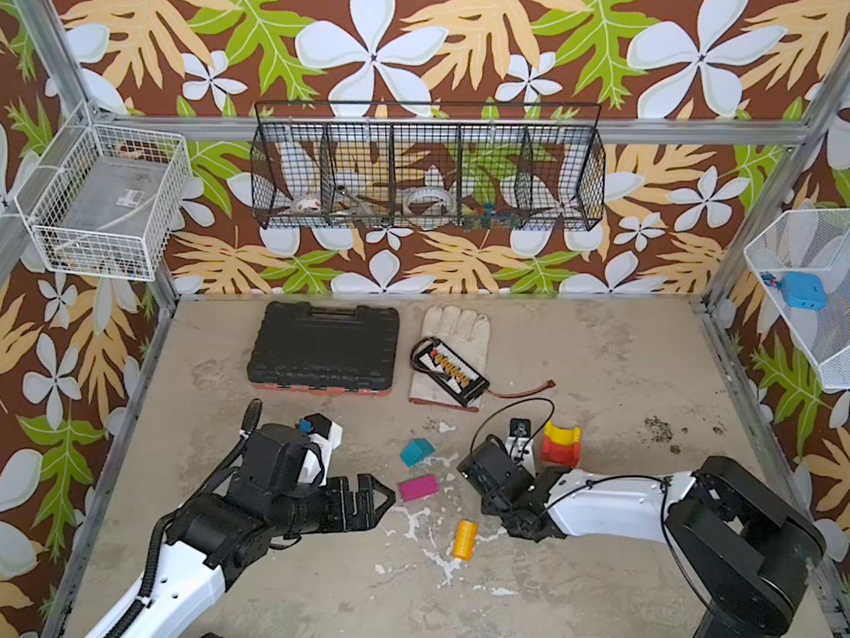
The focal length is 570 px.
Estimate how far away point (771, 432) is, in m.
1.083
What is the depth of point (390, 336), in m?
1.107
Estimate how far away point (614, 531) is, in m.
0.596
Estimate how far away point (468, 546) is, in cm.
88.1
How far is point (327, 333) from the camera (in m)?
1.121
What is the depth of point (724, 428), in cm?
102.7
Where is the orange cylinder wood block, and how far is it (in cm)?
(463, 543), 88.2 cm
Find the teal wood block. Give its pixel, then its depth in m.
(412, 454), 0.977 m
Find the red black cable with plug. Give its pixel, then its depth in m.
(551, 383), 1.084 m
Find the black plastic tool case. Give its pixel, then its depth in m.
(297, 346), 1.094 m
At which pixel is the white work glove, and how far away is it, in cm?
(465, 331), 115.3 cm
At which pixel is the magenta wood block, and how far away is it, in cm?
(424, 486), 96.2 cm
